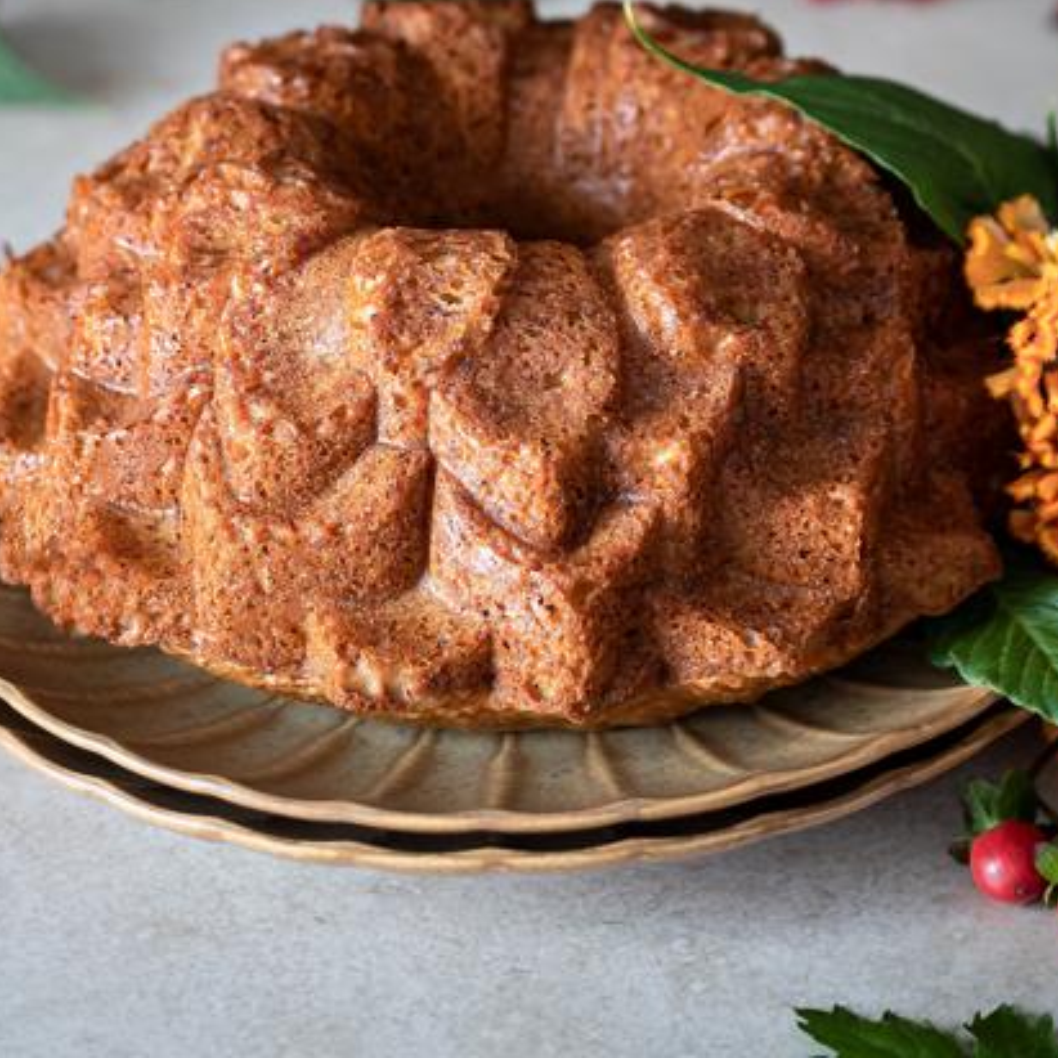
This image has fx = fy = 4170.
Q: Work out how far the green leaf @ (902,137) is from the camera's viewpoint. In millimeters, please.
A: 979
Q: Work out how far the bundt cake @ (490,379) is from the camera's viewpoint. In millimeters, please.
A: 909
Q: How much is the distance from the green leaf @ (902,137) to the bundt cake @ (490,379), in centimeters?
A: 12.8
